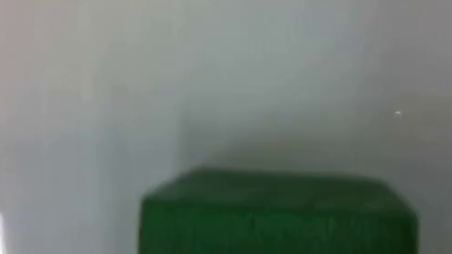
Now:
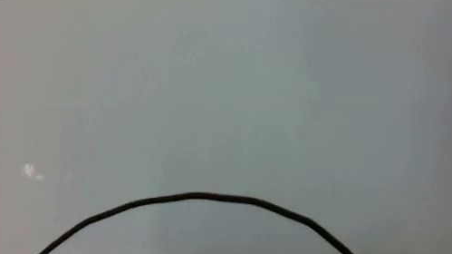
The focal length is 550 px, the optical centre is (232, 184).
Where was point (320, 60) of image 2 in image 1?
out of view
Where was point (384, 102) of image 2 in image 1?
out of view
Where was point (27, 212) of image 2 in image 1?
out of view
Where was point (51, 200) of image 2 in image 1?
out of view
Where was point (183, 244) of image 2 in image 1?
out of view
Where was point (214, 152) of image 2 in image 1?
out of view
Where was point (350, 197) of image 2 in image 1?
out of view
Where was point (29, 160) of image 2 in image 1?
out of view
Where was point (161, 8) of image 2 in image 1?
out of view
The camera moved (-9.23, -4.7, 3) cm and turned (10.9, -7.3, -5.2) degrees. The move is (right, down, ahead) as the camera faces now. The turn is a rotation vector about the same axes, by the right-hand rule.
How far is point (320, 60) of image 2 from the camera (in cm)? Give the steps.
Same point in image 1: out of view, so can't triangulate
Depth by eye ≈ 15.0 cm
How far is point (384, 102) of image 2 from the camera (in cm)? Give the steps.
Same point in image 1: out of view, so can't triangulate
Depth by eye ≈ 14.5 cm
